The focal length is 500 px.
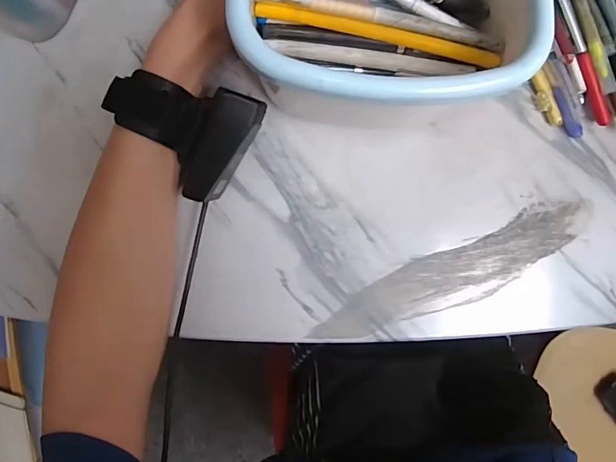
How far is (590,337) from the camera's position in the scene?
612 mm

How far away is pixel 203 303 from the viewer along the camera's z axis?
33.0 centimetres

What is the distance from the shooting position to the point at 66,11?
316mm

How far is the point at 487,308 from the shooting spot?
12.96 inches

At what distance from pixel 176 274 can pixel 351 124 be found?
0.154m

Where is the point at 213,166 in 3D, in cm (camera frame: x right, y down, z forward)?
(-5.8, -3.8, 29.5)

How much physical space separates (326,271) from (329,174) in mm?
64

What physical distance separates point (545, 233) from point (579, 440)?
475mm

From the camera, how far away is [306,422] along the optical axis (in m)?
0.467

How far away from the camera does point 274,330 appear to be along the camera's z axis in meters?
0.331

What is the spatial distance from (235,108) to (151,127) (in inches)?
2.03

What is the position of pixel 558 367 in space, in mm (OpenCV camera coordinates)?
(342, 202, 615)

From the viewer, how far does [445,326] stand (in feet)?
1.077

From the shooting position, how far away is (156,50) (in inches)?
10.78

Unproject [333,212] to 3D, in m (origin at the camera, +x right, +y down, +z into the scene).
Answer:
(0.017, -0.012, 0.328)

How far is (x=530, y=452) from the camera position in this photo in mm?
399
